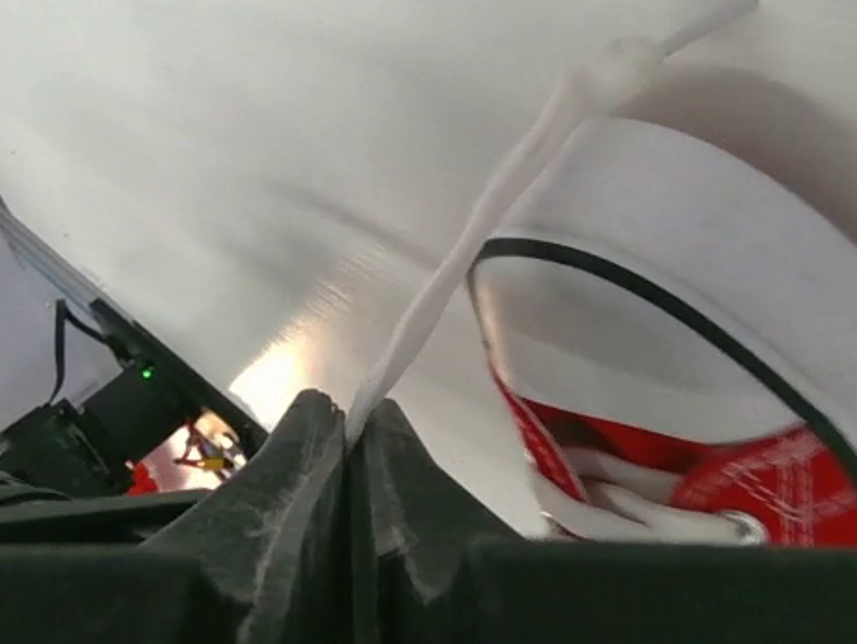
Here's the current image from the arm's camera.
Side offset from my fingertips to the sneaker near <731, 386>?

right by 6.2 cm

